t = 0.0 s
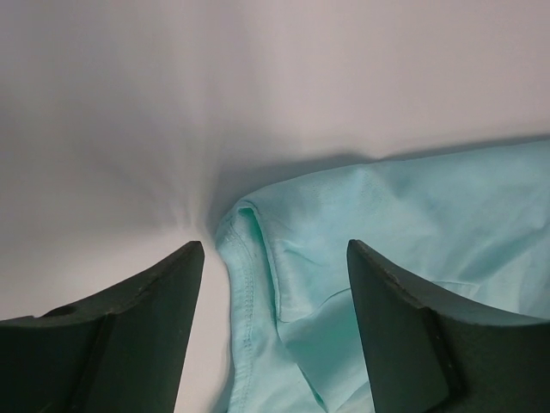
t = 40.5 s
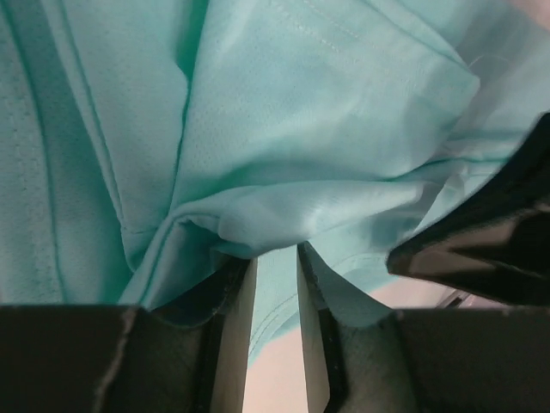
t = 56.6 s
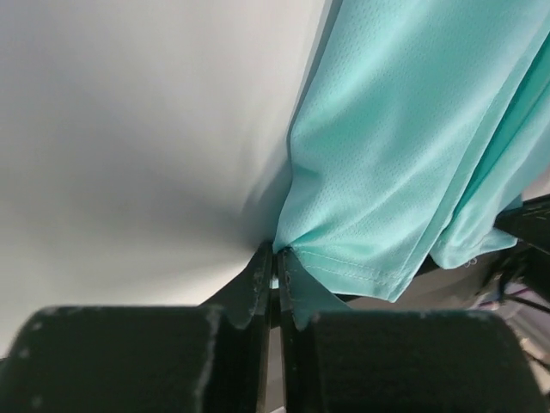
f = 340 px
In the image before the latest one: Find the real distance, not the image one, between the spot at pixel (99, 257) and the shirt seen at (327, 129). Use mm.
96

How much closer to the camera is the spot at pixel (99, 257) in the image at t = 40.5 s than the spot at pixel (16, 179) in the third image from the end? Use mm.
23

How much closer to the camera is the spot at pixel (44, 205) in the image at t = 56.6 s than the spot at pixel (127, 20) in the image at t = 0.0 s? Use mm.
26

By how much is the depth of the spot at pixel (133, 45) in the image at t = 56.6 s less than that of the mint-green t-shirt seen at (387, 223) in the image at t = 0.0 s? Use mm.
141

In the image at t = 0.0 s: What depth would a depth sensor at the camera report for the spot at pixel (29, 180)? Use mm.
124

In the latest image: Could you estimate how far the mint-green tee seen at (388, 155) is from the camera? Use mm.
134

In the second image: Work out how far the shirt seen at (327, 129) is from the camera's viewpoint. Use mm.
138

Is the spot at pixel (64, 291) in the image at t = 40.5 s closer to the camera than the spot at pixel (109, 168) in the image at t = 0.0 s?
yes

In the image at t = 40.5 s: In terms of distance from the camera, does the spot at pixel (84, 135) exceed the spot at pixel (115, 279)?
no

